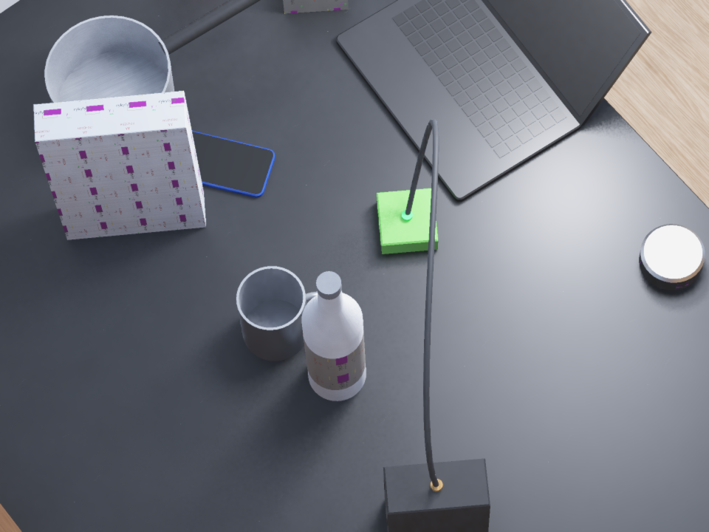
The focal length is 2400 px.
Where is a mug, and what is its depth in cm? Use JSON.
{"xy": [272, 312], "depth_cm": 317.9}
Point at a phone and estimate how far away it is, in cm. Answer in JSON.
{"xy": [233, 165], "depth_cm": 326.4}
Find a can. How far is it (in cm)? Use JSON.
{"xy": [671, 257], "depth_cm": 316.2}
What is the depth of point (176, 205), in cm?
316.5
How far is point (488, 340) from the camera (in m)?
3.159
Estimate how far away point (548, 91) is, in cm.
329.2
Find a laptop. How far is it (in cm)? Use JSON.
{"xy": [492, 75], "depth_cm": 330.3}
